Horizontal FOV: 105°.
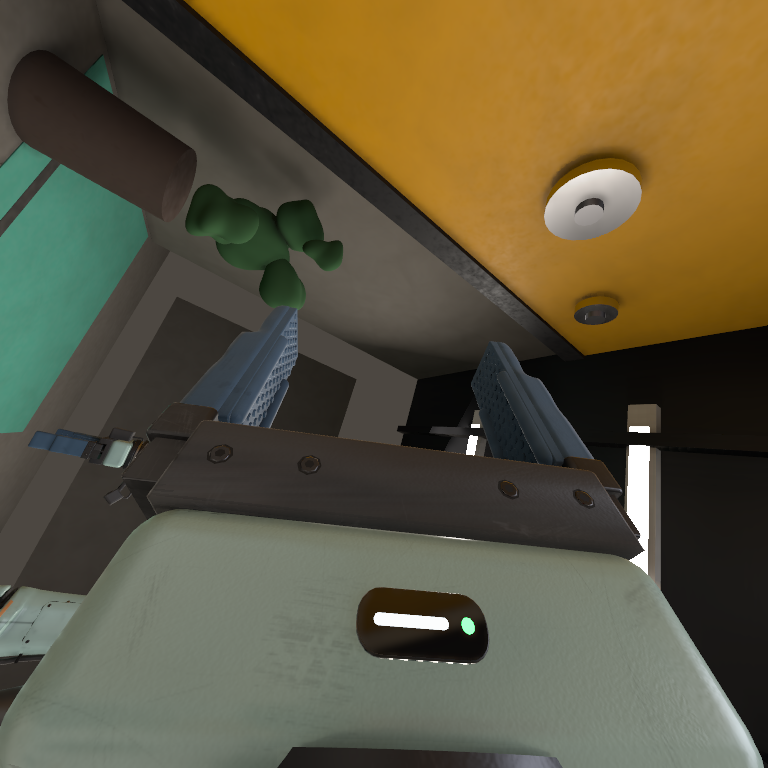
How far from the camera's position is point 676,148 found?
3.669ft

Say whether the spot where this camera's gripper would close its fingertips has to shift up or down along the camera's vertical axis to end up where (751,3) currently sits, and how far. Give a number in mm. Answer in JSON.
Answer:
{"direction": "up", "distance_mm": 1009}

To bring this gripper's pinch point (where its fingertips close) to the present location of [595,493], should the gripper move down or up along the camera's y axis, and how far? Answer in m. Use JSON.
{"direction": "down", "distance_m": 0.043}

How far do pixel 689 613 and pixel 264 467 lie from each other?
10.019ft

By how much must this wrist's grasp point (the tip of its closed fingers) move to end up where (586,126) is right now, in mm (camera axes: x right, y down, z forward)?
(772, -969, 978)

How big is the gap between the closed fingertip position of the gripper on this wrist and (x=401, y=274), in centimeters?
282.4

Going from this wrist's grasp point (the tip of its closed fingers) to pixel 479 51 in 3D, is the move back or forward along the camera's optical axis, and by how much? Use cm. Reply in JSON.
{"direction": "forward", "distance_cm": 86.9}

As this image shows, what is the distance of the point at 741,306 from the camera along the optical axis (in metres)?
1.685

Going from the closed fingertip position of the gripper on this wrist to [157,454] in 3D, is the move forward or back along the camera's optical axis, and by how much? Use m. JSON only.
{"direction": "back", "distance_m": 0.085}

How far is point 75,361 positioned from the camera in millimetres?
3000

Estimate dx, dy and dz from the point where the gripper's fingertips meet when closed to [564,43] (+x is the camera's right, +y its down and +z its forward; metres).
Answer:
(0.579, -1.081, 0.800)

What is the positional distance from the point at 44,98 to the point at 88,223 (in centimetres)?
110.8

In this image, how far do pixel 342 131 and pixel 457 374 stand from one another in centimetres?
360.5

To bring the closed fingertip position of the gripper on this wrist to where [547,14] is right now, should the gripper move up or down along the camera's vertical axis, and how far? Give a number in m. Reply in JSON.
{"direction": "up", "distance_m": 1.118}

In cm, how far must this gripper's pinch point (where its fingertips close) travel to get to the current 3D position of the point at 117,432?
73.3

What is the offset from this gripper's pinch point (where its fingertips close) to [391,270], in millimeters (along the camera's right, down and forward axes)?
(67, -1047, 2616)

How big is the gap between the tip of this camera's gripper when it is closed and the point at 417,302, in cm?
312.2

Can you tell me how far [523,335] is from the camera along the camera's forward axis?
10.398 feet

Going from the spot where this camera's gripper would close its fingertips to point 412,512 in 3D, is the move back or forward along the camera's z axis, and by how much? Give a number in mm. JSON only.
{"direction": "back", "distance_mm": 96}

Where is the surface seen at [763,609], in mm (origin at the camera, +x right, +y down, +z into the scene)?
(2158, 1282, 1677)
